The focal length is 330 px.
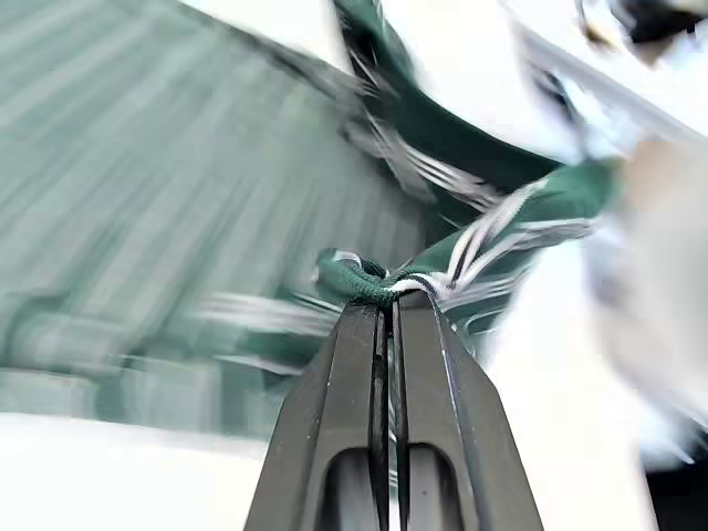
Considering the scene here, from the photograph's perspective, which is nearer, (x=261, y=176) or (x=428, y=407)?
(x=428, y=407)

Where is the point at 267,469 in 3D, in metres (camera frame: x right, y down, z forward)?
(-0.016, 0.030, 0.054)

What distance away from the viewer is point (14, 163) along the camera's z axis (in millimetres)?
173

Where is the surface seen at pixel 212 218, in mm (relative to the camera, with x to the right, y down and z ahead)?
(-92, -40, 203)

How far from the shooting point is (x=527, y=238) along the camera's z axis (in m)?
0.11

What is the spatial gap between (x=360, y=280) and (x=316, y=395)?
0.125ft

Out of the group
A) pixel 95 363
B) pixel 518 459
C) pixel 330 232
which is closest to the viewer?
pixel 518 459

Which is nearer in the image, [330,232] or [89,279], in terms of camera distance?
[89,279]

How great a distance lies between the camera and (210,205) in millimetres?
209

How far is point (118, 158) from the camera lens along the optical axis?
8.10 inches

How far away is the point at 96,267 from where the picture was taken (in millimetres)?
163

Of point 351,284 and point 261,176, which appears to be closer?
point 351,284

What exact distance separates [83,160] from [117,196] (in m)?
0.04

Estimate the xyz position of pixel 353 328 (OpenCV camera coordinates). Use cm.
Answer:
(-0.3, 1.0, 7.3)

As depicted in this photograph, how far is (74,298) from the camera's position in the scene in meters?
0.15

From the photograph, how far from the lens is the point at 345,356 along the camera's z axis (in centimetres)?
6.6

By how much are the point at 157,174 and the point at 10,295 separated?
10.0cm

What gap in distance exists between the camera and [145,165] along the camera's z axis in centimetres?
21.0

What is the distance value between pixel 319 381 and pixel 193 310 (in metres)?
0.13

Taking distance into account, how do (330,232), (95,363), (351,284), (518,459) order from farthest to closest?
(330,232)
(95,363)
(351,284)
(518,459)

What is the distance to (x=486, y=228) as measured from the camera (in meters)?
0.10

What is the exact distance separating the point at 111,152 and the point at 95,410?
6.20 inches

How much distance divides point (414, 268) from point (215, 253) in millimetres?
137
